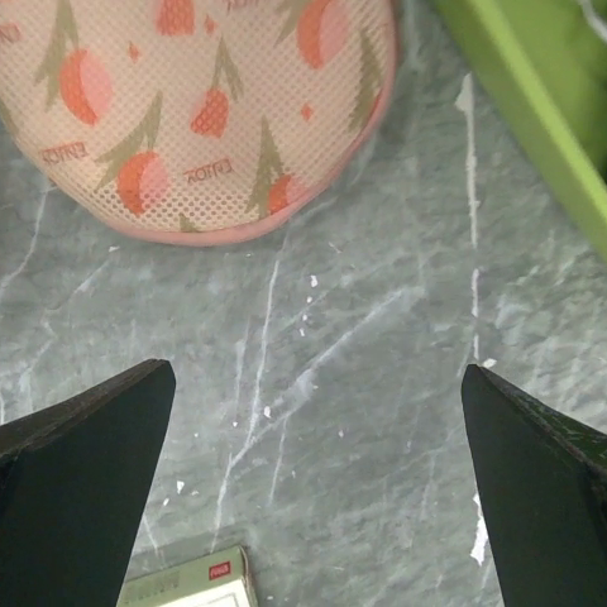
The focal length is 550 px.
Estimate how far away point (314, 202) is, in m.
0.304
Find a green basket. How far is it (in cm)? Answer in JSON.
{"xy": [524, 70], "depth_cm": 23.1}
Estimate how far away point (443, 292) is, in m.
0.334
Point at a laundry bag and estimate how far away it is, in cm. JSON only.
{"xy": [192, 108], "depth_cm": 24.1}
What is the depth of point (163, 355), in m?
0.303
